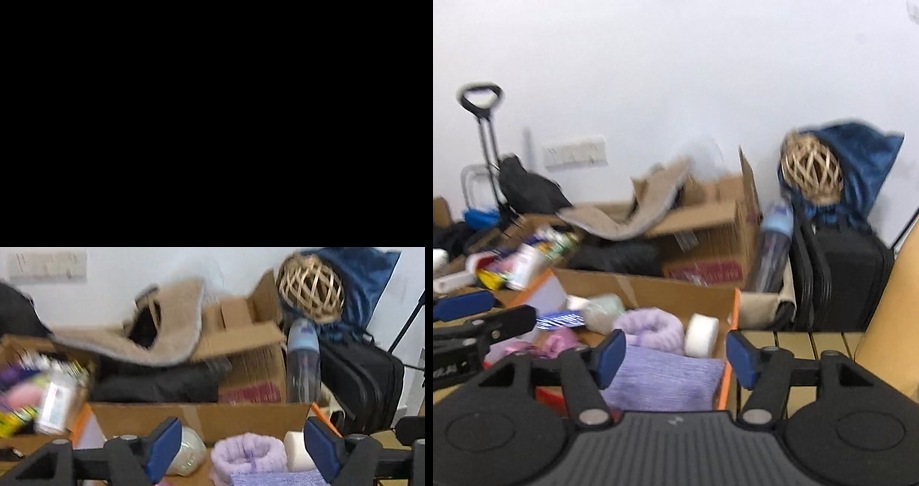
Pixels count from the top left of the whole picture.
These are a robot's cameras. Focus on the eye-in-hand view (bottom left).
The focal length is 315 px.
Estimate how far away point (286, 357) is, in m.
0.657
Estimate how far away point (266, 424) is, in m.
0.453
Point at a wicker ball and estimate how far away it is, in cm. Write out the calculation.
Pixel: (310, 294)
Opposite edges: (280, 264), (342, 310)
Size in the image = sqrt((342 - 280)^2 + (310 - 264)^2) = 77 px
Real size: about 22.5 cm
Distance from the camera = focal length * real size / size in the image = 315 * 22.5 / 77 = 92.0 cm
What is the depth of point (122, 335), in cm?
81.5
